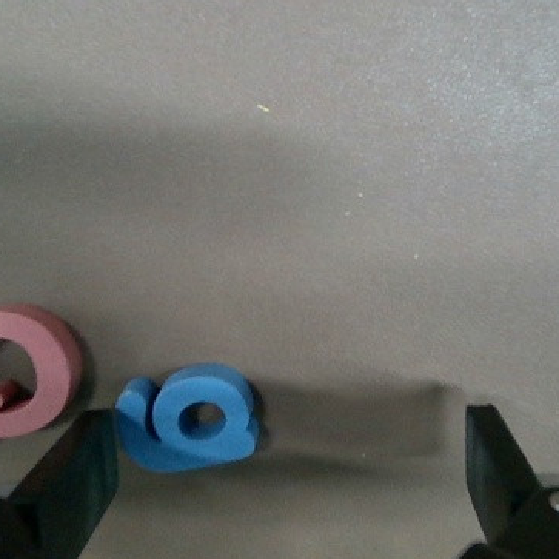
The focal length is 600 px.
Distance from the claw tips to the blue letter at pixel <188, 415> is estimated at 2.9 cm.
